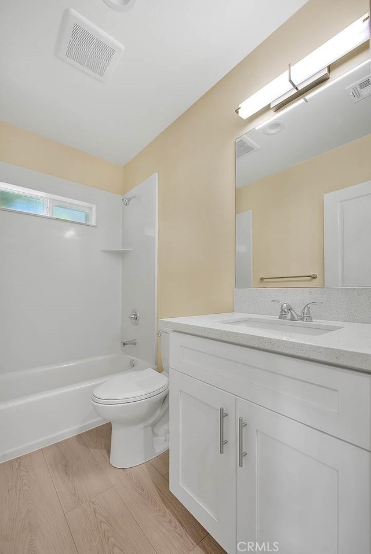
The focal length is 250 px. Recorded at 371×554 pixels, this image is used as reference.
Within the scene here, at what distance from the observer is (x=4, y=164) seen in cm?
215

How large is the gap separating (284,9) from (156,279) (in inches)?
74.9

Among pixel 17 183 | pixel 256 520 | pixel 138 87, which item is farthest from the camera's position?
pixel 17 183

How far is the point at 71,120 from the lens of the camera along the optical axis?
2150 millimetres

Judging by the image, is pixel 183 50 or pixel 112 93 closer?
pixel 183 50

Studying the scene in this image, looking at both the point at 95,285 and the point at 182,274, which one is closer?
the point at 182,274

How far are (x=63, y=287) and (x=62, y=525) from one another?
5.81 ft

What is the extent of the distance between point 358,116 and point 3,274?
2607 millimetres

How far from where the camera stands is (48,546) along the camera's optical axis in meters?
1.03

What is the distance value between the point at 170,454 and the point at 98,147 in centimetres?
268

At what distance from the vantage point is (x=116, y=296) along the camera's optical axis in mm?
2832

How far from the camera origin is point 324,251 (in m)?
1.20

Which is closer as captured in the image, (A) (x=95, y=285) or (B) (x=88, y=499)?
(B) (x=88, y=499)

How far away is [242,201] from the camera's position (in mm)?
1571

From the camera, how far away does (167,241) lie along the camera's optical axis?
7.14 feet

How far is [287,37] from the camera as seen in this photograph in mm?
1376

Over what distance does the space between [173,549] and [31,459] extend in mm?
1089

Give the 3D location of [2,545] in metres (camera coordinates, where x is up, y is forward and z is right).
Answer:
(-1.12, 1.04, -0.76)

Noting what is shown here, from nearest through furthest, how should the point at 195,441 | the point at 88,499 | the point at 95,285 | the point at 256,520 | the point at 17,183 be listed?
the point at 256,520
the point at 195,441
the point at 88,499
the point at 17,183
the point at 95,285

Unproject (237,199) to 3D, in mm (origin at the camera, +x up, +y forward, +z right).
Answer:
(495, 1595, 334)

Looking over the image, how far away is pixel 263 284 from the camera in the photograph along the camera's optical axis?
1.44 m

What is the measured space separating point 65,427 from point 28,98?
247cm

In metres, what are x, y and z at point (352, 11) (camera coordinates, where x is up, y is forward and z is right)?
(1.21, 1.14, 0.76)
